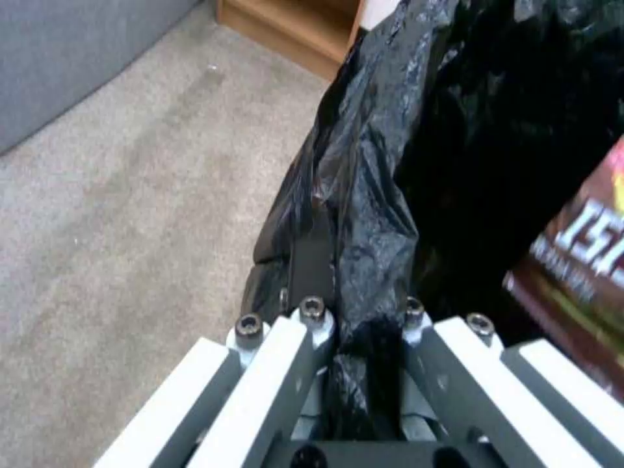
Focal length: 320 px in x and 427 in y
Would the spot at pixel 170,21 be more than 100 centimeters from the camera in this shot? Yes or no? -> no
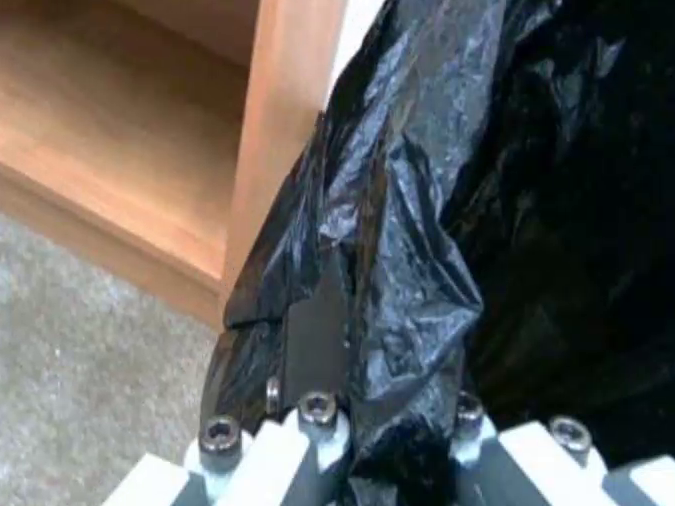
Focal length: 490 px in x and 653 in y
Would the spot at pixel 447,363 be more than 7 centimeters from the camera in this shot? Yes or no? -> yes
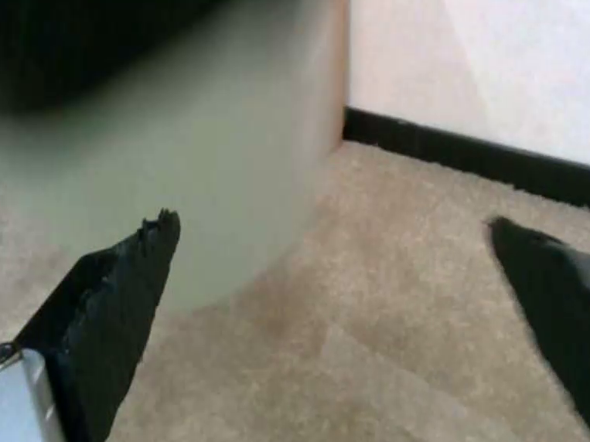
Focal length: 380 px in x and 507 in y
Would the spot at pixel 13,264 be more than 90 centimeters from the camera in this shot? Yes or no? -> no
